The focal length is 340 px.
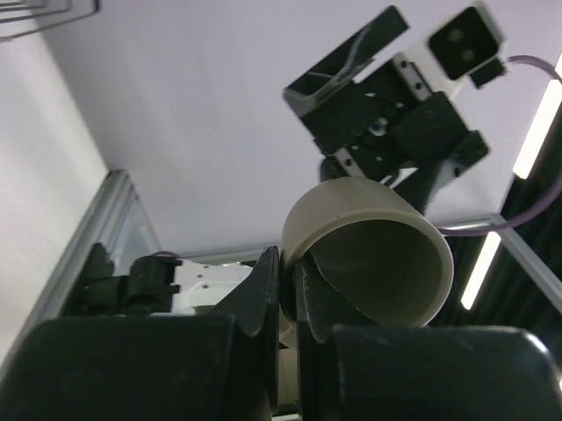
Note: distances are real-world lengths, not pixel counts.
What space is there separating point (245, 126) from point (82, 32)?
321 mm

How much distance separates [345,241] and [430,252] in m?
0.05

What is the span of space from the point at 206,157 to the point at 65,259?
34.3cm

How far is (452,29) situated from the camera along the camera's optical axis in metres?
0.26

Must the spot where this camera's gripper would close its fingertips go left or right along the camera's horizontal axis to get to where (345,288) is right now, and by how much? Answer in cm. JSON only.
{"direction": "right", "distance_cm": 3.0}

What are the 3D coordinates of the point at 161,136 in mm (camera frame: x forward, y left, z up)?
(711, 259, 156)

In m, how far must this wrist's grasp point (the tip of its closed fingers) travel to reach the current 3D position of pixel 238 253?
0.80

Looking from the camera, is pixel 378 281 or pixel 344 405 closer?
pixel 344 405

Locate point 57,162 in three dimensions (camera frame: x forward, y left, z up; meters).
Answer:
(0.520, 0.350, 0.074)

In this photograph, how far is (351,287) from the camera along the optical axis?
0.17m

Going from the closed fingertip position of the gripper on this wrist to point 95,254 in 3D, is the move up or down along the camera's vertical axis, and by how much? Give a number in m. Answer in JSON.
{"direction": "down", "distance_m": 0.055}

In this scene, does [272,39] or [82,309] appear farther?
[272,39]

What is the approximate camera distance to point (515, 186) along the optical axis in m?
2.49

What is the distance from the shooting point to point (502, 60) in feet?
0.85

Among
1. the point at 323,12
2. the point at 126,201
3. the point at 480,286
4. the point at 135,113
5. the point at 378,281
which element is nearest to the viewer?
the point at 378,281

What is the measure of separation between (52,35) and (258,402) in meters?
0.69

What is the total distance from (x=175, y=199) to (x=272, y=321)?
789 mm

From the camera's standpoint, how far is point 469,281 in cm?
320.0

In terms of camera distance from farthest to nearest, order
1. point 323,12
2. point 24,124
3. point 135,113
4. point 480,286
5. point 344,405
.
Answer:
point 480,286
point 135,113
point 323,12
point 24,124
point 344,405

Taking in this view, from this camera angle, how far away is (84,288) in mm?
526

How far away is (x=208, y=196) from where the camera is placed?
81.8 centimetres

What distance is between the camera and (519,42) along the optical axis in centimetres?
64.5

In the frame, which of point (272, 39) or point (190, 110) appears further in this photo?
point (190, 110)

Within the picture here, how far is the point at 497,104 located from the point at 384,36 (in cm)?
62.8

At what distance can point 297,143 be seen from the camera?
74.7cm

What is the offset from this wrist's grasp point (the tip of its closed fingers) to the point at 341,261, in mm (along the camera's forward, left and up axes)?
(32, -28, -8)

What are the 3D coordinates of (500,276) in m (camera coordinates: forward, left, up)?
(2.761, -1.744, -0.534)
